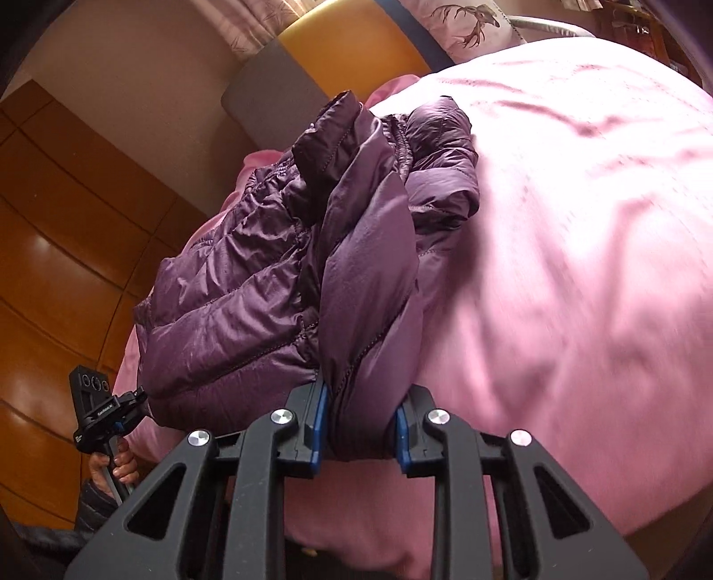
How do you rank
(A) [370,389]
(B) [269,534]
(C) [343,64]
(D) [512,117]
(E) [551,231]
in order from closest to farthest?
(B) [269,534]
(A) [370,389]
(E) [551,231]
(D) [512,117]
(C) [343,64]

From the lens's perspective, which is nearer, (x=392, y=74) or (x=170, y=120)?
(x=392, y=74)

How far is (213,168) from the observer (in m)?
1.415

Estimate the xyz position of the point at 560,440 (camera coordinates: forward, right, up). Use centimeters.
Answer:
(9.0, 9.6, -6.4)

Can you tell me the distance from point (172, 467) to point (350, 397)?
66 millimetres

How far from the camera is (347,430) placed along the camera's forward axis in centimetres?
9.5

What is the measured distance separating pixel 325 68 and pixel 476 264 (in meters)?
1.123

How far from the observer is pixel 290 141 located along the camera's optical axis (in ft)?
3.395

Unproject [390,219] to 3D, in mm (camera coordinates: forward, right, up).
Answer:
(108, 15, 33)

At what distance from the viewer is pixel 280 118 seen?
0.966 metres

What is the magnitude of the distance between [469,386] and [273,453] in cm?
9.8

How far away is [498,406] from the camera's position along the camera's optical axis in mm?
112

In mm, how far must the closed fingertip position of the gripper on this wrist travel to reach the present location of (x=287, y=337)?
48

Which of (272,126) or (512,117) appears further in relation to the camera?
(272,126)

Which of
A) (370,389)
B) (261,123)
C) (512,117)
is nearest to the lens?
(370,389)

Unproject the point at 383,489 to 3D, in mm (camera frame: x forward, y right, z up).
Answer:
(133, 17, -108)

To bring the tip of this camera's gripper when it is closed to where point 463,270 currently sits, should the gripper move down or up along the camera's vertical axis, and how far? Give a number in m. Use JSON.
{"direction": "up", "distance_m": 0.056}

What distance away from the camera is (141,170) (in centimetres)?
128.0

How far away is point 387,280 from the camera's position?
103mm

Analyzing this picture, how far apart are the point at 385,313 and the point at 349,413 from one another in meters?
0.040

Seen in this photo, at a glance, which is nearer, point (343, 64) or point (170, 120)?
point (343, 64)

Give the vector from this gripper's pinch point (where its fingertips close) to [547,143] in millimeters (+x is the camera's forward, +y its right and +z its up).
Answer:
(35, 165, 173)

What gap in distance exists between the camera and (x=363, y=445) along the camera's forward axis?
9.4cm

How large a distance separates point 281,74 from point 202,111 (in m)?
0.632

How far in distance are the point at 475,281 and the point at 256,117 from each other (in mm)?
1258

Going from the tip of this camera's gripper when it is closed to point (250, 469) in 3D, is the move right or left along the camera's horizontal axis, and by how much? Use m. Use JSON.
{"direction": "left", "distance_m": 0.027}

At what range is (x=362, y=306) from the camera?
10.1cm
